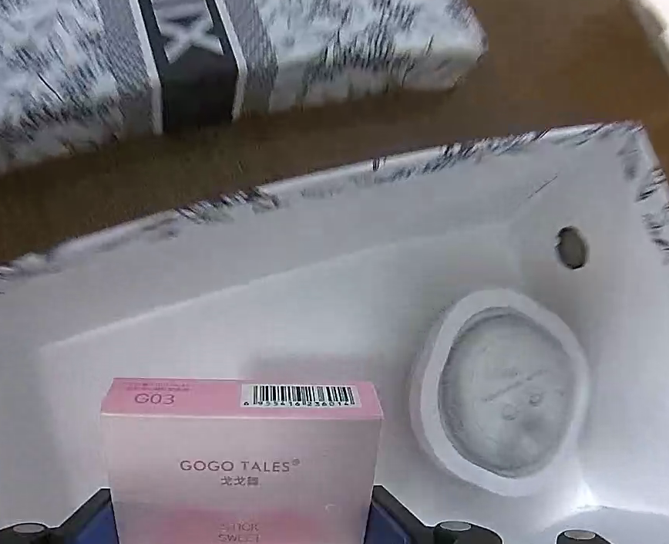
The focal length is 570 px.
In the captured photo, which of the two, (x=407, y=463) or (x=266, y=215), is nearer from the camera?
(x=266, y=215)

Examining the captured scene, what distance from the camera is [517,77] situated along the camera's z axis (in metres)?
0.32

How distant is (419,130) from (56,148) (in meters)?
0.17

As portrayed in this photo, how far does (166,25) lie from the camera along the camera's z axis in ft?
0.72

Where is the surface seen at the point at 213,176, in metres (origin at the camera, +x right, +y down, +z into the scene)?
(-0.052, -0.043, 0.248)

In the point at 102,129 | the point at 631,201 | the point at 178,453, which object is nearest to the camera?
the point at 178,453

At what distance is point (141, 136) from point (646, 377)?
239 mm

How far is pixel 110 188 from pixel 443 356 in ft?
0.51

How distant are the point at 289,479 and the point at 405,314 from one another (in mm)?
142

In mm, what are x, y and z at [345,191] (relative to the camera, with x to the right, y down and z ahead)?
(3, -22, 156)

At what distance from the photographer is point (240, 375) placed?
0.744 ft

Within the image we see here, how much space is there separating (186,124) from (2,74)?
8.3 centimetres

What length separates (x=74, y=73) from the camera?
0.667ft

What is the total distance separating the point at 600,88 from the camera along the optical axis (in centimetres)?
33.8

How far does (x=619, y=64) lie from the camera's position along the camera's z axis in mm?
353

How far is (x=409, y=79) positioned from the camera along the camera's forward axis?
0.27 m

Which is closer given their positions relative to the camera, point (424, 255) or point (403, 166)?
point (403, 166)

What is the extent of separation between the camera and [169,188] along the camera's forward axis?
24.1cm

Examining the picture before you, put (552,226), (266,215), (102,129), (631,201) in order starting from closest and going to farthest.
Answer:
1. (266,215)
2. (631,201)
3. (102,129)
4. (552,226)

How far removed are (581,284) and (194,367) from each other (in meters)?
0.17

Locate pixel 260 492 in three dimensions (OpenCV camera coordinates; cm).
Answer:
(-1.5, 4.8, 11.8)

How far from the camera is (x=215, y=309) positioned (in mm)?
229

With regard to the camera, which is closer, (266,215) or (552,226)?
(266,215)
